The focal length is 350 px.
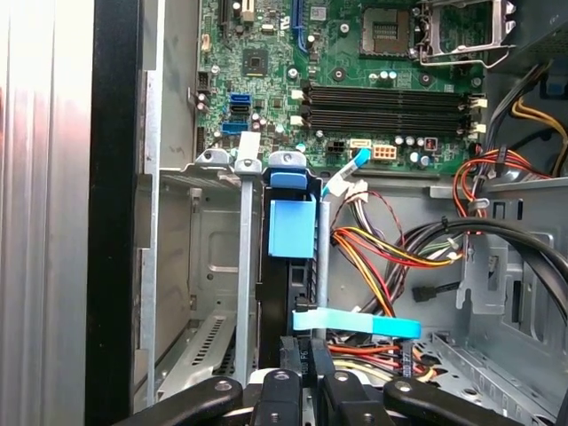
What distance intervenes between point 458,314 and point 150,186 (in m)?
0.30

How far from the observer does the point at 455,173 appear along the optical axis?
291 mm

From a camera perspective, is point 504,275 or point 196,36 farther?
point 196,36

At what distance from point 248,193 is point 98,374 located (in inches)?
3.98

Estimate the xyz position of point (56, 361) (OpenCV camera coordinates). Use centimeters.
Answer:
(-21.7, 13.7, 33.0)

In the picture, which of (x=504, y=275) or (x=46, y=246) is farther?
(x=46, y=246)

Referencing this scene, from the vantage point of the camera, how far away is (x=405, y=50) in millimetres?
302

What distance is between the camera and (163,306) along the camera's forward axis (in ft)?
0.77

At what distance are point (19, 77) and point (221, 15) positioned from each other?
19.6 cm

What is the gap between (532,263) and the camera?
0.22 metres

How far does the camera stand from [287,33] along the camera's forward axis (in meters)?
0.30

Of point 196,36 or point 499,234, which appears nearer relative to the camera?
point 499,234

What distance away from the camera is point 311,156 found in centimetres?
30.5

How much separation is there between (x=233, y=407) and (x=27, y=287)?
32.3 cm

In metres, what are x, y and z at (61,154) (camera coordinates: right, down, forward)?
(-0.207, -0.059, 0.324)

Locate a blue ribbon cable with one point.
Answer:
(355, 321)

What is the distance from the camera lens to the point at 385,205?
1.049 feet

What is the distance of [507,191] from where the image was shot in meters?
0.27
